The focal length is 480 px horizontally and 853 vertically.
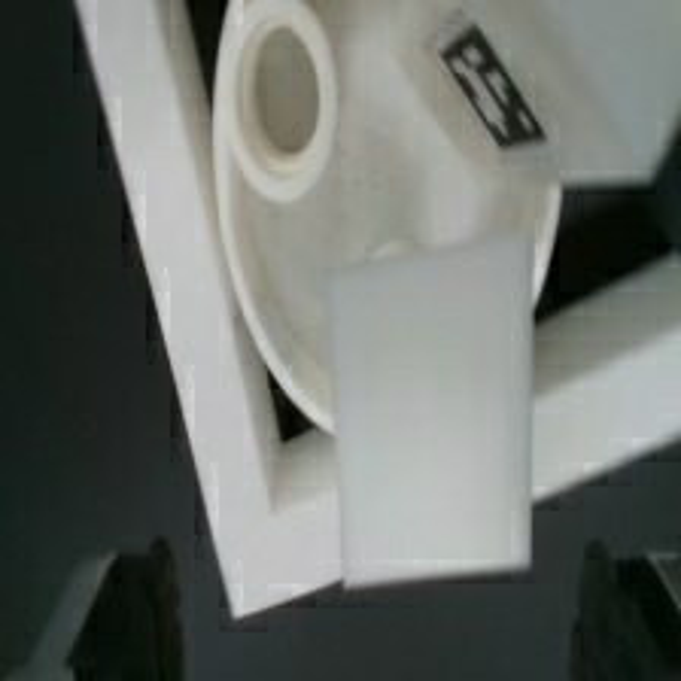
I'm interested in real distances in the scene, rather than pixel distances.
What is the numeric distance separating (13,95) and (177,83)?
2.73 inches

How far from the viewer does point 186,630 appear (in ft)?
0.668

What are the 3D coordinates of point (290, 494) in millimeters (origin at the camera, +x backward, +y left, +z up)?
(-164, 19, -31)

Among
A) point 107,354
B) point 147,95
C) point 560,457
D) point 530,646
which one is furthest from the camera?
point 530,646

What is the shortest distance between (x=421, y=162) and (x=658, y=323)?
81 mm

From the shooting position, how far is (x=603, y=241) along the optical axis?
174 mm

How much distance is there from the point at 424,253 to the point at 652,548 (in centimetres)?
17.5

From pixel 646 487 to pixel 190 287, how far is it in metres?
0.181

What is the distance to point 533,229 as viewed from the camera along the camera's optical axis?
0.148 m

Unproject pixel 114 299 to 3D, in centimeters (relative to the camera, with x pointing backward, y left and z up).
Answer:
(-17.5, 8.4, 0.7)

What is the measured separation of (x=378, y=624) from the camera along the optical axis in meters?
0.205

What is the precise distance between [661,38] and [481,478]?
4.9 centimetres

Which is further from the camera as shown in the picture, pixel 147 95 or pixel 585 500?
pixel 585 500

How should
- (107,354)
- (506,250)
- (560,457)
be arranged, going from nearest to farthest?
1. (506,250)
2. (560,457)
3. (107,354)

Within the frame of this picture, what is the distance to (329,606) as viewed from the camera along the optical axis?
20.3 cm

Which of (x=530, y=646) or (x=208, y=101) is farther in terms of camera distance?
(x=530, y=646)

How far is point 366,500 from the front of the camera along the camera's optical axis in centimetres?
8.8

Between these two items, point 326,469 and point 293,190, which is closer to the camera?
point 293,190

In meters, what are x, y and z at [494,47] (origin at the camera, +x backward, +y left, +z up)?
(-0.094, -0.029, 0.032)

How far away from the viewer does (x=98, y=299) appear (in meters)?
0.175

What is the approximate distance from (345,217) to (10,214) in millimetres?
117

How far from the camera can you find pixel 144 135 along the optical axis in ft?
0.444

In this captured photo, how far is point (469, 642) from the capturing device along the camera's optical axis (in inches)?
8.17
